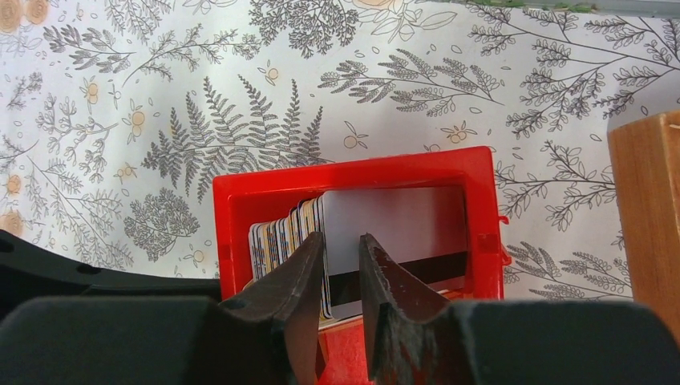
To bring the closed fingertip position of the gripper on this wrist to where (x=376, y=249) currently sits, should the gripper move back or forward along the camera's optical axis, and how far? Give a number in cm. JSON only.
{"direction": "back", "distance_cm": 3.0}

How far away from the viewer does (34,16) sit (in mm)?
311

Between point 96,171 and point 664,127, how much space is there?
368 millimetres

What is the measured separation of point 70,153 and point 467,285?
1.109 ft

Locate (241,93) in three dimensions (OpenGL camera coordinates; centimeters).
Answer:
(-7.2, 7.3, -24.4)

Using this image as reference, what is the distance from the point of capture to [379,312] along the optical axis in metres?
0.07

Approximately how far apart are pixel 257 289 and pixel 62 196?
0.32m

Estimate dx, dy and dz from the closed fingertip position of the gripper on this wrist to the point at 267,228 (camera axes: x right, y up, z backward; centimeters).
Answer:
(-3.4, 0.3, -1.0)

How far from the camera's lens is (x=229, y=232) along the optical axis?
15.7 centimetres

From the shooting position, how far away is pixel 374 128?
21.4 cm

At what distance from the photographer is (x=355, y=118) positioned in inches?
8.57

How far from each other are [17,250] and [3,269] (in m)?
0.01

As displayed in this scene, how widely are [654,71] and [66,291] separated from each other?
11.51 inches

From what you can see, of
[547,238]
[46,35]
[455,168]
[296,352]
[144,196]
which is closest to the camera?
[296,352]

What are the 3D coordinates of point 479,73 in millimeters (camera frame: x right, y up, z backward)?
(77, 69, -194)

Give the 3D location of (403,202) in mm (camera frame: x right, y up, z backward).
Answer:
(27, -3, -155)

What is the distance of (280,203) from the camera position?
6.39 inches

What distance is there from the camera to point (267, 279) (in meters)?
0.09

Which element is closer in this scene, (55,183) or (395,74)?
(395,74)

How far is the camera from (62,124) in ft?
0.99

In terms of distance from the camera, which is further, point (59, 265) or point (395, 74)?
point (395, 74)

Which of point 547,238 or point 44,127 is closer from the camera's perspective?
point 547,238

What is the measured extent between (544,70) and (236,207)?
0.17 metres

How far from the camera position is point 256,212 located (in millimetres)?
164

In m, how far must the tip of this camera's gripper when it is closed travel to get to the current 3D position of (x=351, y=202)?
0.02

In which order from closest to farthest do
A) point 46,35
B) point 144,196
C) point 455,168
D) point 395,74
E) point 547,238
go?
1. point 455,168
2. point 547,238
3. point 395,74
4. point 144,196
5. point 46,35

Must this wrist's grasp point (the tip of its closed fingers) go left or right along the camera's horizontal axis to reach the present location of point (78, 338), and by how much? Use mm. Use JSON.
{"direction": "left", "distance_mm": 23}
